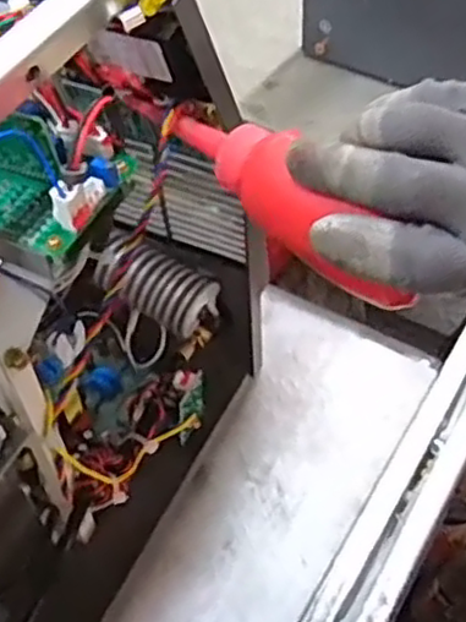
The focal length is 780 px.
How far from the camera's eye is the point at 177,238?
1.636 feet

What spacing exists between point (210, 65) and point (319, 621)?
0.302 metres

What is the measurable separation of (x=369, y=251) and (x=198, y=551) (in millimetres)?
261

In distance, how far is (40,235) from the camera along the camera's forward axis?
294mm

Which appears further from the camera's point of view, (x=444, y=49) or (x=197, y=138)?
(x=444, y=49)

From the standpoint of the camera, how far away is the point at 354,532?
0.469m

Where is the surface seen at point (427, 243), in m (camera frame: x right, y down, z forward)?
(0.066, -0.023, 0.266)

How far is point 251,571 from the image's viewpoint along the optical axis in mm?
457

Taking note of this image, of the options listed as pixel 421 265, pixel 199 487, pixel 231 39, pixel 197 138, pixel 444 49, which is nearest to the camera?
pixel 421 265

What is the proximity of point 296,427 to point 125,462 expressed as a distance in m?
0.134

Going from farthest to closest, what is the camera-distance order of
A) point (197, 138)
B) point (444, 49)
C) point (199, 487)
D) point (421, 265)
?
point (444, 49) → point (199, 487) → point (197, 138) → point (421, 265)

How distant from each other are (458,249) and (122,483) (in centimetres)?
23.7

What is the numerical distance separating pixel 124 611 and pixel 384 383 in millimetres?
221

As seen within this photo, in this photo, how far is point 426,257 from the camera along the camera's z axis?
26.5 centimetres

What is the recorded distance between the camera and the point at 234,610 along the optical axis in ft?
1.459

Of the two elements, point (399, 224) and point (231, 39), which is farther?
point (231, 39)

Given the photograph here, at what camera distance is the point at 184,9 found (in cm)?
31.9

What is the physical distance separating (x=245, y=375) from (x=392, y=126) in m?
0.267

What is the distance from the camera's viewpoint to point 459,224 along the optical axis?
0.878 feet

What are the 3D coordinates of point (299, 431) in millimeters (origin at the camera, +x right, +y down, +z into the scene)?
(43, 78, 517)

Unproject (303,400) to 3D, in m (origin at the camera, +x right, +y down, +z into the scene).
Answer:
(0.048, 0.060, 0.533)

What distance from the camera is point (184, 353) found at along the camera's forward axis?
19.94 inches
